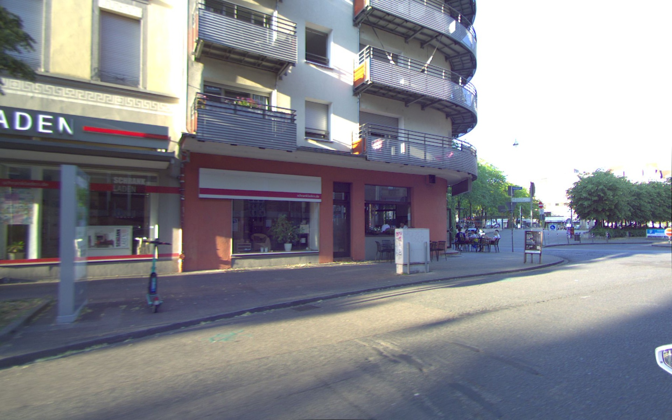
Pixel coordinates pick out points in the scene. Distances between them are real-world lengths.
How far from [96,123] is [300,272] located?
656cm

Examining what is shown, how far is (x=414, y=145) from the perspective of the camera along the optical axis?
1400 centimetres

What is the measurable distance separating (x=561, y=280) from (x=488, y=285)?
220 centimetres

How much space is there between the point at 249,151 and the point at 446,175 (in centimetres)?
1021

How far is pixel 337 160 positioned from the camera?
13.2 m

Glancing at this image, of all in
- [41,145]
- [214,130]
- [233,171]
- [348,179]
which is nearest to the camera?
[41,145]

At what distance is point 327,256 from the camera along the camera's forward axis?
13494 millimetres

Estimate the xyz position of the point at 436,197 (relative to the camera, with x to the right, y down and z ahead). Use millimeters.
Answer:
(4700, -701, 16591)

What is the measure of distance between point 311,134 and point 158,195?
5842mm

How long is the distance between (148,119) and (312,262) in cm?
687

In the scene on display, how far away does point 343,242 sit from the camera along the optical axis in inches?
563

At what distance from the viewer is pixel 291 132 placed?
1134 centimetres

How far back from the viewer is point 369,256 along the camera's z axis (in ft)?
47.6

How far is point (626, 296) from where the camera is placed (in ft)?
23.1

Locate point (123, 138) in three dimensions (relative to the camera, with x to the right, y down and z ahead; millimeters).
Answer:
(-5634, -1863, 9011)

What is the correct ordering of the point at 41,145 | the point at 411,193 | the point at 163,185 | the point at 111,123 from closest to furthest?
1. the point at 41,145
2. the point at 111,123
3. the point at 163,185
4. the point at 411,193

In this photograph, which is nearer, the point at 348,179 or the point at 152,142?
the point at 152,142

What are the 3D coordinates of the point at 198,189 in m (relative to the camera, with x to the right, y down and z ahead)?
(-4.51, -0.71, 11.07)

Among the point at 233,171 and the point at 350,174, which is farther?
the point at 350,174

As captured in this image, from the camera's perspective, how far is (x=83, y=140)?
32.8 feet

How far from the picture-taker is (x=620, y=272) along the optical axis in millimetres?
10736

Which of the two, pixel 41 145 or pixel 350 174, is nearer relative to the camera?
pixel 41 145

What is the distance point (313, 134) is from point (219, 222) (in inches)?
190
